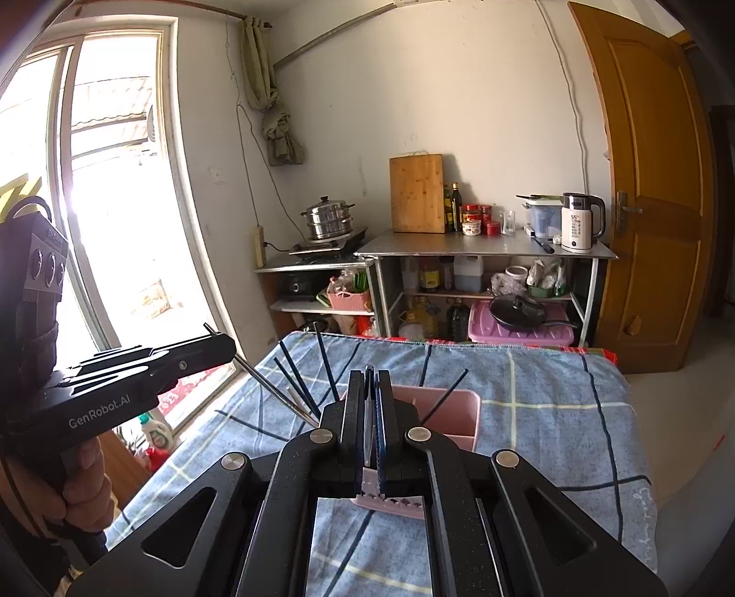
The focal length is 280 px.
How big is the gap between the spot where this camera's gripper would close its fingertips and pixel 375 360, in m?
0.457

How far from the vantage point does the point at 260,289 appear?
1.620 meters

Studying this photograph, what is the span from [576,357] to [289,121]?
1.973 m

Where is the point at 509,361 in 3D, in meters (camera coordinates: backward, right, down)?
(-0.488, 0.277, 0.102)

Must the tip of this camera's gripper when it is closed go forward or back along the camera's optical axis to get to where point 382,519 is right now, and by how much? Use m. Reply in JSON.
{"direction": "forward", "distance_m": 0.149}

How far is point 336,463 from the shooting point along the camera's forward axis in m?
0.072

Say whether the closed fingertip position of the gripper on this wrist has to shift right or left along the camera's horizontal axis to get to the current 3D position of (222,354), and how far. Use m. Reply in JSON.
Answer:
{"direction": "left", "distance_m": 0.088}

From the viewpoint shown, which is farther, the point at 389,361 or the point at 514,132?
the point at 514,132

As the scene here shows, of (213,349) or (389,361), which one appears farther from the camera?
(389,361)

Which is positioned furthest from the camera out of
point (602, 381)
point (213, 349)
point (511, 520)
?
point (602, 381)

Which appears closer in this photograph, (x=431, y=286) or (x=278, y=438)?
(x=278, y=438)

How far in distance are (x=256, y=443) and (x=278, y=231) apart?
1.525 metres

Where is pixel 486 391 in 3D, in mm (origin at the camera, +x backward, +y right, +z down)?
(-443, 209, 144)

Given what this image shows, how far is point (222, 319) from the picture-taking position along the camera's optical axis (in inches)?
58.06

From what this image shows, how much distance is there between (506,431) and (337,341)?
426mm

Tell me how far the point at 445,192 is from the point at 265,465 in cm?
159.5

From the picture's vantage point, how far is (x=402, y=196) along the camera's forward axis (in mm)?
1511

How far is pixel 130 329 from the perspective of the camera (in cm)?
277.2

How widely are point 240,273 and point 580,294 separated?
186.3 centimetres

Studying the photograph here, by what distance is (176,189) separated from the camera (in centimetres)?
111.0

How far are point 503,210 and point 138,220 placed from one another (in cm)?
319.8

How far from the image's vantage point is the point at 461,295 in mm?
1500

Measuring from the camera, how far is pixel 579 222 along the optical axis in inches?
33.59

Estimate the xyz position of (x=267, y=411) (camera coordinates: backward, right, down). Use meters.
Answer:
(-0.485, -0.186, 0.195)

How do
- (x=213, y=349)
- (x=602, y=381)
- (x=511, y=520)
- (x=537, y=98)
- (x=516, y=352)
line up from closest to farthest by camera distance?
(x=511, y=520)
(x=213, y=349)
(x=602, y=381)
(x=516, y=352)
(x=537, y=98)

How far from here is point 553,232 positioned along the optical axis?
109.9 centimetres

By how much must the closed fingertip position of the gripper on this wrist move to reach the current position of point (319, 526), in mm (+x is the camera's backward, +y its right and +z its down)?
(-145, -60, 239)
